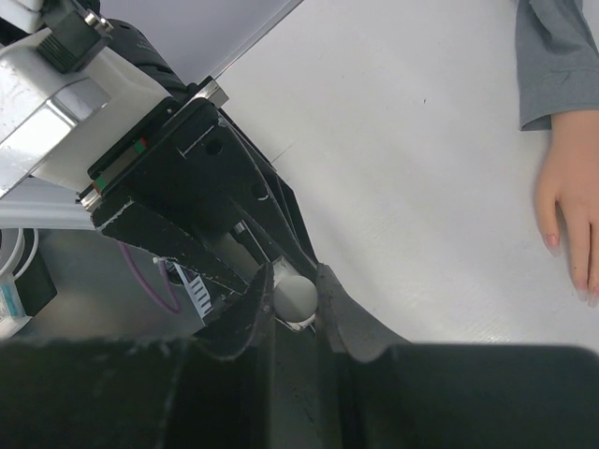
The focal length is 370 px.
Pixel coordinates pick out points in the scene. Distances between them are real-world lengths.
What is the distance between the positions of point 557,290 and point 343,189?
0.906 feet

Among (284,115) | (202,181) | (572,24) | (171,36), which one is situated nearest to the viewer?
(202,181)

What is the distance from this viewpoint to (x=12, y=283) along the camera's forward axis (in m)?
0.624

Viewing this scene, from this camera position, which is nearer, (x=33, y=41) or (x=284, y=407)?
(x=33, y=41)

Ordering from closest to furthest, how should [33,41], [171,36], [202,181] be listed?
[33,41] < [202,181] < [171,36]

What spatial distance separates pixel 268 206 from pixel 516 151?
39.2cm

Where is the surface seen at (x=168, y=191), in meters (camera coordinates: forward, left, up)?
(0.167, 0.061, 0.017)

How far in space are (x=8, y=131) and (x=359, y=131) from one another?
1.527 ft

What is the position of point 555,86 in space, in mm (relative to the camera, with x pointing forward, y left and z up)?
(397, -280, 157)

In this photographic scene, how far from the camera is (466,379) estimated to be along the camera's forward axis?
0.112ft

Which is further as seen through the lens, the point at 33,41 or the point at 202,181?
the point at 202,181

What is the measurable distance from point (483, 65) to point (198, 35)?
0.473 metres

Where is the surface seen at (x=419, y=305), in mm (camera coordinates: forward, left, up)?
(437, -143, -91)

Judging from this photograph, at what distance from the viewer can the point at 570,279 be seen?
391 mm

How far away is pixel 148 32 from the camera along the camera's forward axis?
1.946 ft

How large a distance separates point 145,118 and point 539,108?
0.432m

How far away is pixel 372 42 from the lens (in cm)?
54.7

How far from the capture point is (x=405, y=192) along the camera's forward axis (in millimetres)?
476

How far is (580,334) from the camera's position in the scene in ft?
1.233

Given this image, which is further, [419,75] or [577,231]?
[419,75]

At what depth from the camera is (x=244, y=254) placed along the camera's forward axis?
20.9 cm

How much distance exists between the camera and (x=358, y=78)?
54.1 centimetres

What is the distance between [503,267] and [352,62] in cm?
36.2
